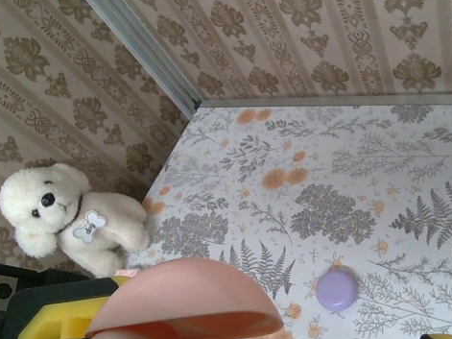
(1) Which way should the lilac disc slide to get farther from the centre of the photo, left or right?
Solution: Right.
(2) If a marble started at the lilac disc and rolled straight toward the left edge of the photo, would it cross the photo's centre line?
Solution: Yes.
